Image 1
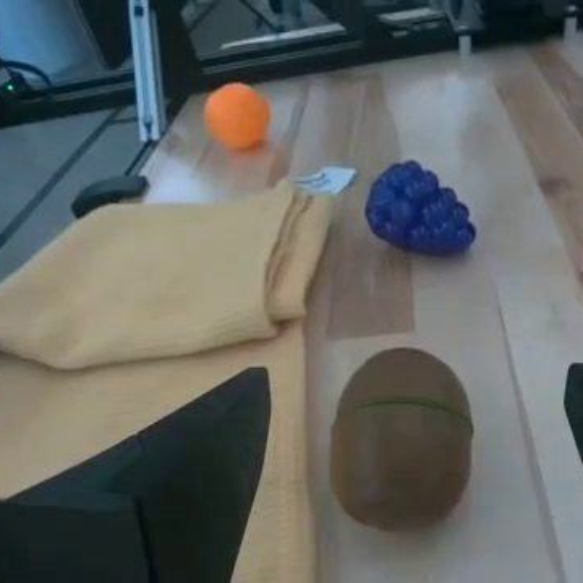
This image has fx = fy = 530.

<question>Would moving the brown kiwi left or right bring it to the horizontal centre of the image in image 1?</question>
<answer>left</answer>
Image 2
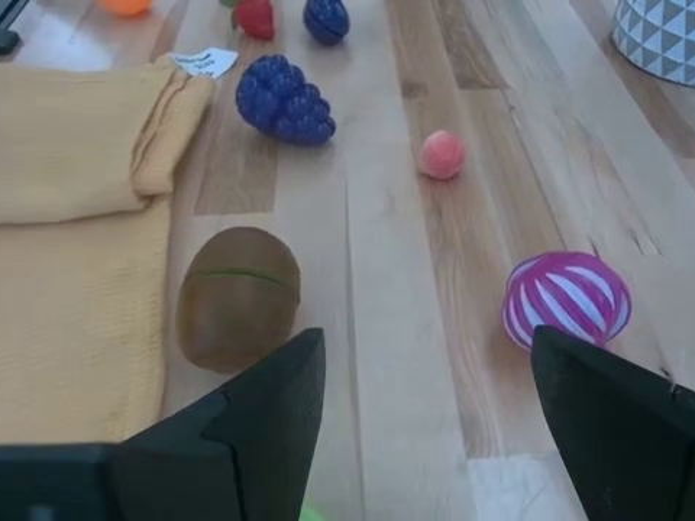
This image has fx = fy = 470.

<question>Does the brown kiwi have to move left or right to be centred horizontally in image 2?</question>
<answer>right</answer>
